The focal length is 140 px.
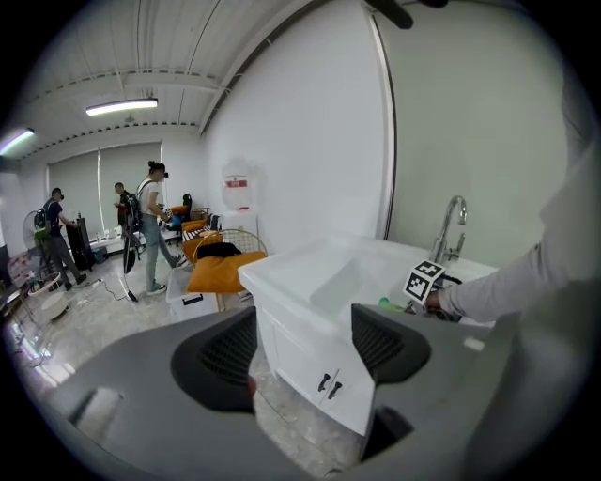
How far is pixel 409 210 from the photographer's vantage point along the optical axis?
0.592 metres

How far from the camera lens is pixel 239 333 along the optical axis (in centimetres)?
6.6

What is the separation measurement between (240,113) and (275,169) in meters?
1.118

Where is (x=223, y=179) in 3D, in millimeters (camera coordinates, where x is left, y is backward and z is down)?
(710, -1106, -518)

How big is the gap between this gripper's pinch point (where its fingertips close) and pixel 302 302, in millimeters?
192

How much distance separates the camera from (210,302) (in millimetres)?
972

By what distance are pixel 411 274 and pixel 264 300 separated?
1.167 ft

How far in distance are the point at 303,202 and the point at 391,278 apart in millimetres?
626

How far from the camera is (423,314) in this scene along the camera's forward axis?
0.248 metres

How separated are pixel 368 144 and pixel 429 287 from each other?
0.593 metres

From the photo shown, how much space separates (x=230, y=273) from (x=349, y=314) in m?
0.687

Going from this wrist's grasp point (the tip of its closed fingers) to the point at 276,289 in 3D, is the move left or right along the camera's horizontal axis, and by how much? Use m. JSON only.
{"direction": "left", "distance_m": 0.068}

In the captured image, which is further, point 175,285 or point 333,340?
point 175,285

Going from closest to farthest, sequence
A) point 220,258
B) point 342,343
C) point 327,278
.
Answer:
point 342,343 → point 327,278 → point 220,258

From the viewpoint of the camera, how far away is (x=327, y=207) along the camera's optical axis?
0.743 meters

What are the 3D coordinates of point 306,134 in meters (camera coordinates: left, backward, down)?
(-0.021, -0.731, -0.615)

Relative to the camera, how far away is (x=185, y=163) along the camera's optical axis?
2.525 m

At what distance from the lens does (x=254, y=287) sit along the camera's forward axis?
0.328 metres

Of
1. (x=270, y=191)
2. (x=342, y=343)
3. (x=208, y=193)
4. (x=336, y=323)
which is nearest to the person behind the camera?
(x=342, y=343)

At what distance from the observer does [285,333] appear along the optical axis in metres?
0.349

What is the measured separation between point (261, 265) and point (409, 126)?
0.909m

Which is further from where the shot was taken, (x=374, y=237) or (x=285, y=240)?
(x=285, y=240)

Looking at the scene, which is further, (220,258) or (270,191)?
(270,191)

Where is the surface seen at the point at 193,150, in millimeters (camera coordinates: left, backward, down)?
(2604, -2557, -2090)

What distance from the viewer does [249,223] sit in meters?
1.233

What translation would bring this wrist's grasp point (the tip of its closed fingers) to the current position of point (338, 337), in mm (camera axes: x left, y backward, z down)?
(-47, -80, 102)

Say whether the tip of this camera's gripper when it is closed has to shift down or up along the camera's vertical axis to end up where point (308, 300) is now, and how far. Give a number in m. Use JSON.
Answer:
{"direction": "down", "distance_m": 0.087}
